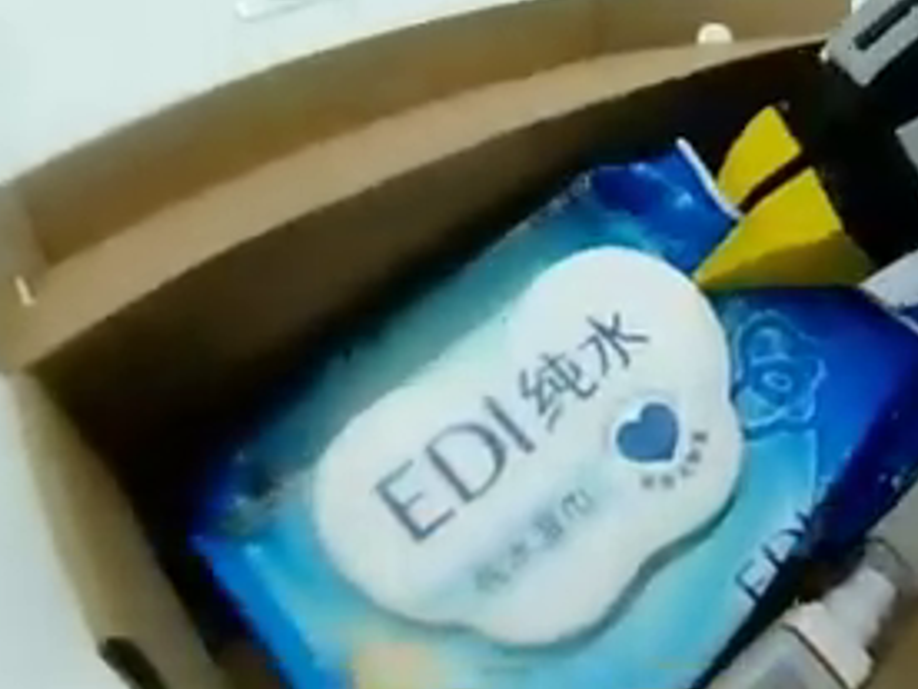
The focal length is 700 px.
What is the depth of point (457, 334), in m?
0.17
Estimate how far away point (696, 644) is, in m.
0.15
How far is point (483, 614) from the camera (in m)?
0.14
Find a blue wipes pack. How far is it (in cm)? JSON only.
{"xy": [527, 504], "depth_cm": 15.3}
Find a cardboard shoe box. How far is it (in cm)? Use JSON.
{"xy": [157, 277], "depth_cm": 12.7}
